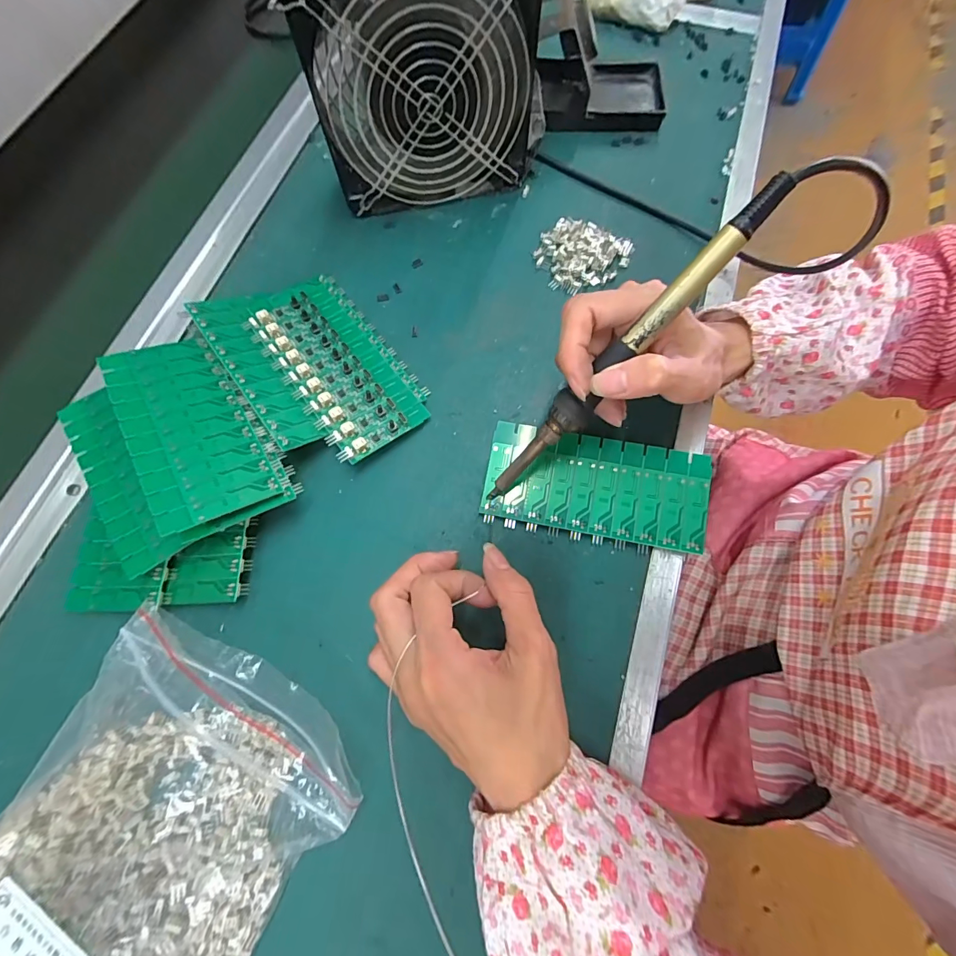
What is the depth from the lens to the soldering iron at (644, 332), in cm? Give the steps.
Edge pixels: (781, 172), (487, 502)
Real span parallel to the image plane ≈ 23.2 cm
Span in the image = sqrt((781 - 487)^2 + (502 - 172)^2) = 442 px
Focal length ≈ 430 px
Distance from the camera = focal length * real span / span in the image = 430 * 23.2 / 442 = 22.6 cm
